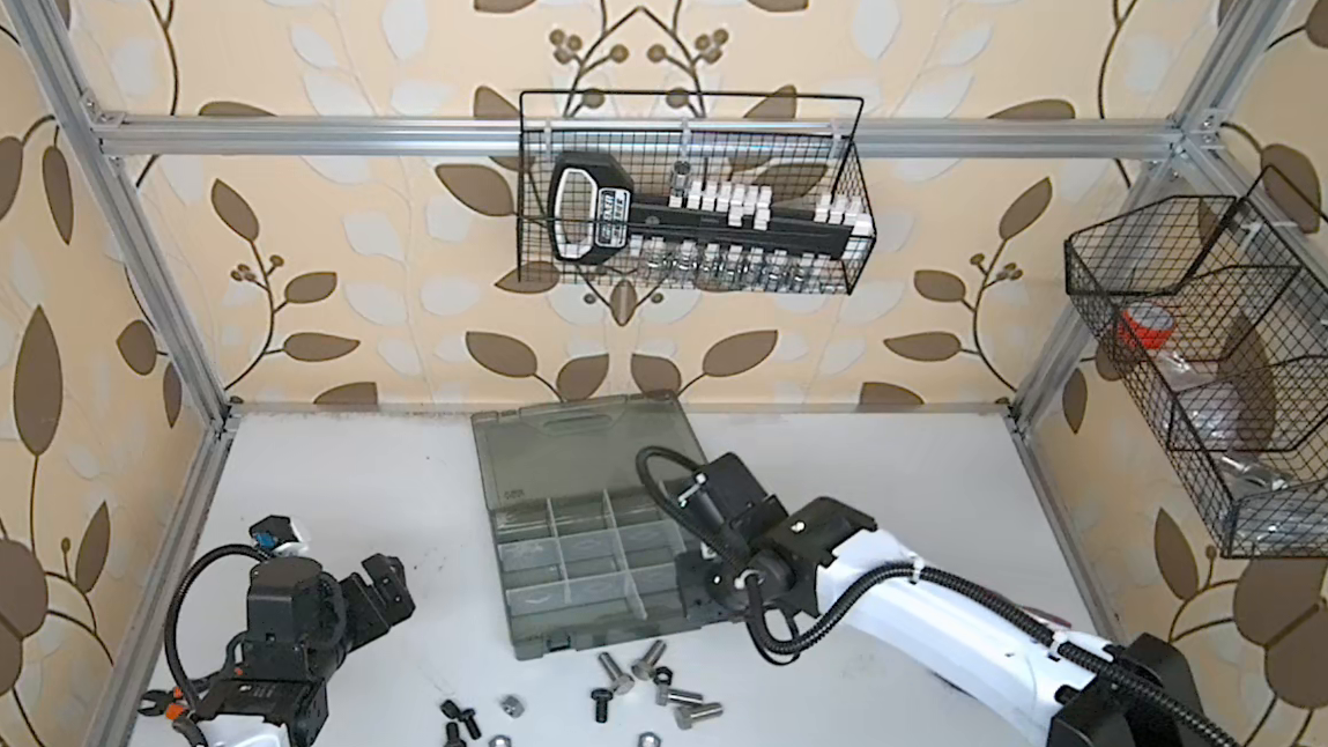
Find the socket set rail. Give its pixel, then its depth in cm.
(691, 234), 85.8 cm
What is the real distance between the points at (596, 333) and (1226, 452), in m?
0.704
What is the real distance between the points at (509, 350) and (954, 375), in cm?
63.1
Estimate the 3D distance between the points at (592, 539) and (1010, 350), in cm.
64.9
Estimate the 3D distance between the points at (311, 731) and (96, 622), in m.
0.497
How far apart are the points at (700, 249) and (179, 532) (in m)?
0.781
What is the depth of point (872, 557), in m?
0.590
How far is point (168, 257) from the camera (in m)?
1.078
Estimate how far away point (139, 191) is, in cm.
100.7
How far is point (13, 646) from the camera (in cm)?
84.9
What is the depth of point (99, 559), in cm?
100.4
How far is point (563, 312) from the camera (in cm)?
114.3
